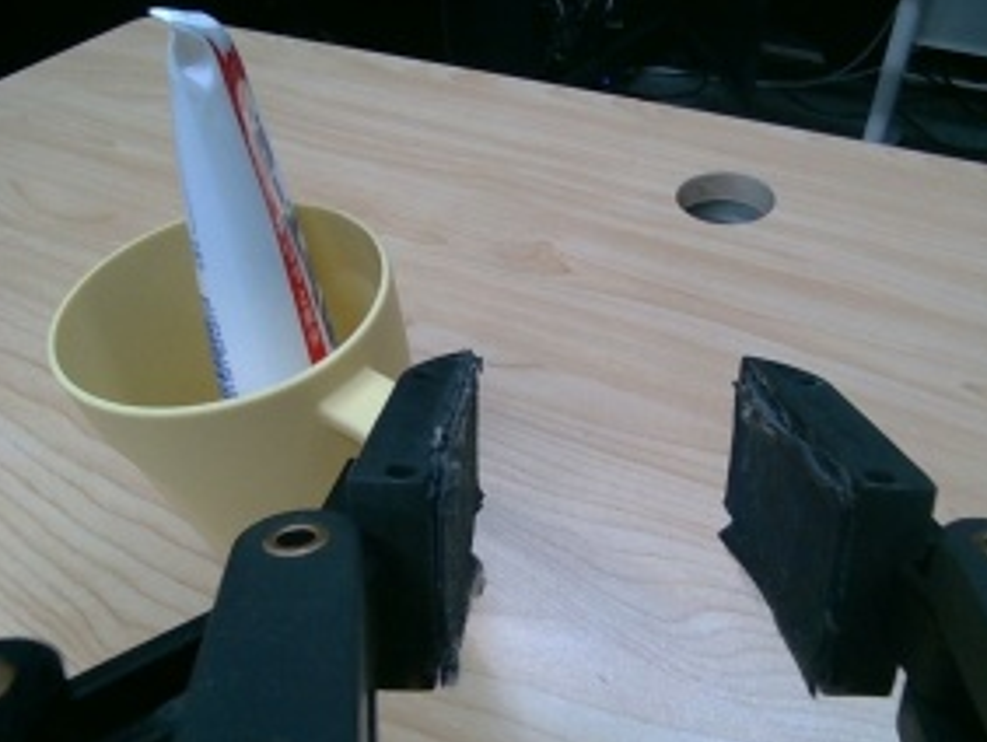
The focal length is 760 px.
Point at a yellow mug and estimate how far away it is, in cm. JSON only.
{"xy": [243, 456], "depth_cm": 17.7}
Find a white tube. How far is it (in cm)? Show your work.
Pixel: (260, 288)
Edge pixels: (186, 204), (282, 185)
Size in the image = √((282 − 186)² + (204 − 185)²) = 98 px
Real size ≈ 2.3 cm
Depth = focal length × real size / size in the image = 760 × 2.3 / 98 = 17.8 cm
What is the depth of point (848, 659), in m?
0.079
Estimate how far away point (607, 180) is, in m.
0.407
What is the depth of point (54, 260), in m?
0.391
